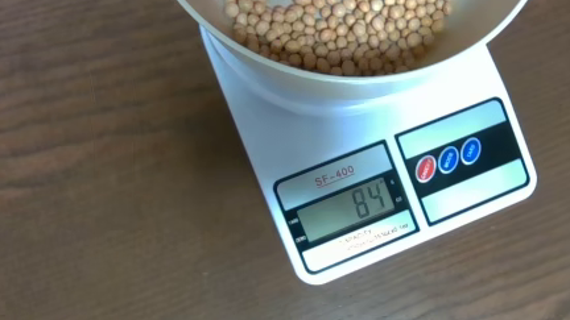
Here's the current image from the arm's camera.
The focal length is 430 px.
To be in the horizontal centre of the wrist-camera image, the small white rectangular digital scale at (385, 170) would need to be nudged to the left.
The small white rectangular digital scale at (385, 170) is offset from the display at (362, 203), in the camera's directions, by 1.4 cm to the right, 1.9 cm up and 0.2 cm forward.
